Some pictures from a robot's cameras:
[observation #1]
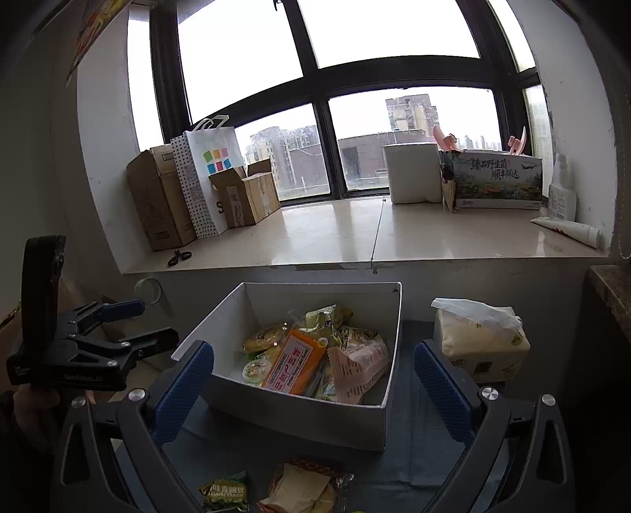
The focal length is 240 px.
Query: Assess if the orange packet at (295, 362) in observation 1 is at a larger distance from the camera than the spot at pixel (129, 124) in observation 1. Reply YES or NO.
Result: NO
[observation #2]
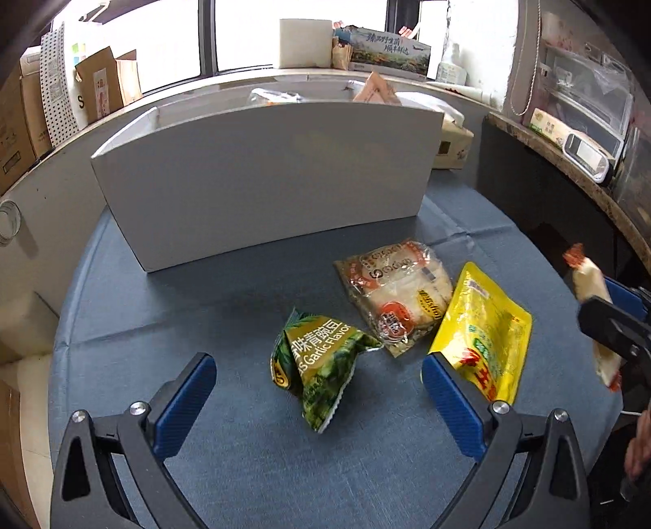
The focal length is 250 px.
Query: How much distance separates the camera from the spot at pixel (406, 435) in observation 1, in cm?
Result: approx. 23.7 cm
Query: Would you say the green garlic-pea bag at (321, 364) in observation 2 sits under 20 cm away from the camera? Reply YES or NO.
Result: YES
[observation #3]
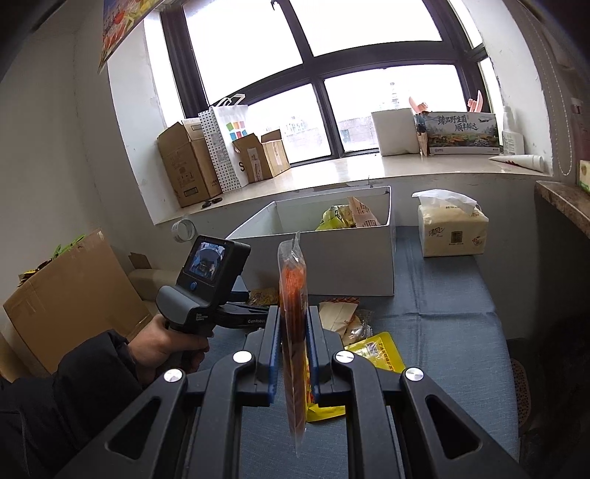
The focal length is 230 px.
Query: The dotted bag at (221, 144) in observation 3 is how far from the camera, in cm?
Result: approx. 85.2 cm
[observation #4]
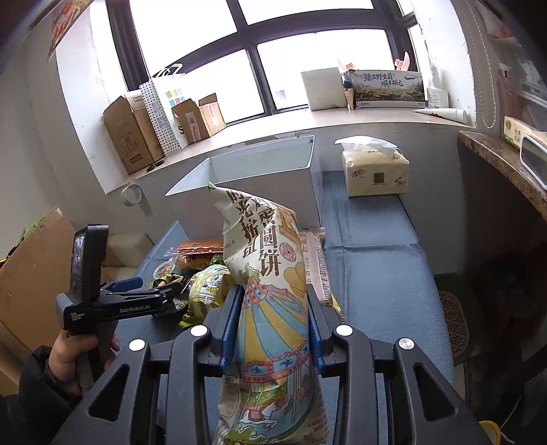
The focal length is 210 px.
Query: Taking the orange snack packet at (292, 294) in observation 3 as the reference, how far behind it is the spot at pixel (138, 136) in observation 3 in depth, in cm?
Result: approx. 66.9 cm
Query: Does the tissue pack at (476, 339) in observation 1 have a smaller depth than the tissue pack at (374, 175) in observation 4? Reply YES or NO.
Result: YES
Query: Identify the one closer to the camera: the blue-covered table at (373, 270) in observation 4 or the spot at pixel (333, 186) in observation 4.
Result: the blue-covered table at (373, 270) in observation 4
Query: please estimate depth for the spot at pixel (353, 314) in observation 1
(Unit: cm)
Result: approx. 38.4 cm
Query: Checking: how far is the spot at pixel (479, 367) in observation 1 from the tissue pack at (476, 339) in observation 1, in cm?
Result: approx. 4.1 cm
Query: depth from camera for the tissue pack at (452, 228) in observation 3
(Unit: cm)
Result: approx. 32.5 cm
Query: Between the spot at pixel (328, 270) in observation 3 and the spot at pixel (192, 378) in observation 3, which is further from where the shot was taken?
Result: the spot at pixel (328, 270) in observation 3
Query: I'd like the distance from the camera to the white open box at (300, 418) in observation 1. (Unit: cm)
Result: approx. 22.8 cm
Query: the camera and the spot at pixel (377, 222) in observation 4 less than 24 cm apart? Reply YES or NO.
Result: NO
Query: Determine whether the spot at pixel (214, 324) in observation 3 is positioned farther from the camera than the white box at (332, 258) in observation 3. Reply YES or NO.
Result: NO
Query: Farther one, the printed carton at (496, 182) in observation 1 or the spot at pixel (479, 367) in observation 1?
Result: the printed carton at (496, 182) in observation 1
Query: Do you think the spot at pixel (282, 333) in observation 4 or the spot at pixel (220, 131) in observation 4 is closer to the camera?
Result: the spot at pixel (282, 333) in observation 4
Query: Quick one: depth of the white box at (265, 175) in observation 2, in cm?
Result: approx. 16.5 cm
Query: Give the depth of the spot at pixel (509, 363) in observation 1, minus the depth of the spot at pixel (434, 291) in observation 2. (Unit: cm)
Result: 5.7 cm
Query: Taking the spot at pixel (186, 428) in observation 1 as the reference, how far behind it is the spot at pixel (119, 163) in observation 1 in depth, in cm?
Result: approx. 38.1 cm
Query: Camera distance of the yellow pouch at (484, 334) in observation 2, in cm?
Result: approx. 13.7 cm
